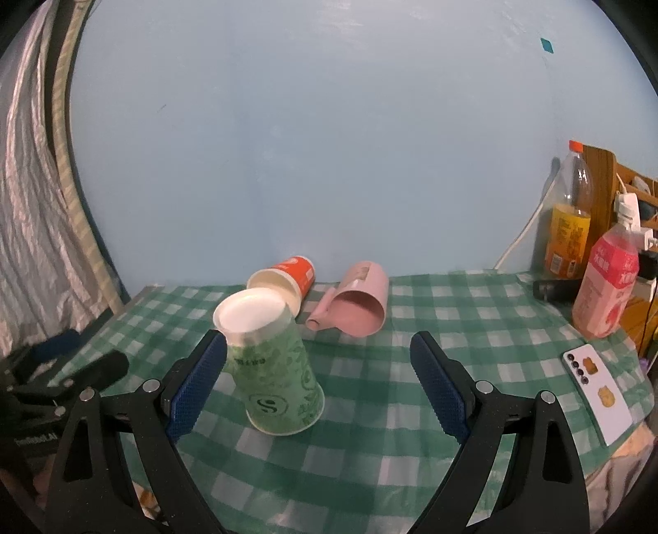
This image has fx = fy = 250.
The pink mug at (362, 304) has a depth from the camera of 374 mm.
From the viewpoint of this photo, the orange paper cup at (284, 279) is 360 mm away.
From where the picture was taken, the spot at pixel (163, 325) is about 386 mm away.
The scene depth at the spot at pixel (265, 316) is 178 mm.
